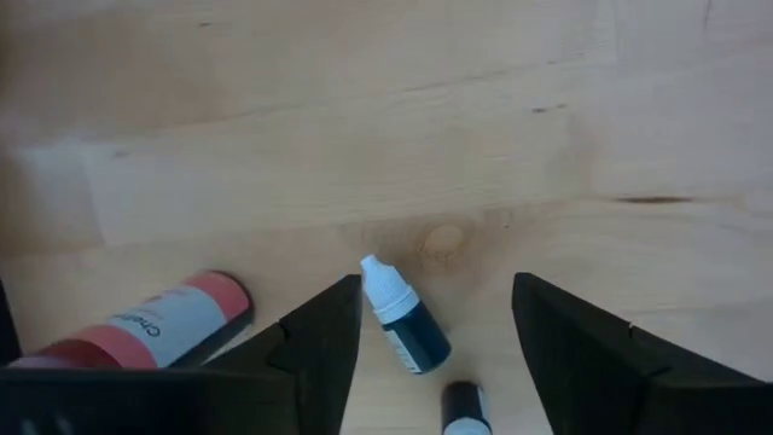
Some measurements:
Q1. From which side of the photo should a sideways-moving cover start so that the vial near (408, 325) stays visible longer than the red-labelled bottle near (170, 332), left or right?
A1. Left.

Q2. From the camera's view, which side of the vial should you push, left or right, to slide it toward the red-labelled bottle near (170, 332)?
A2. Right.

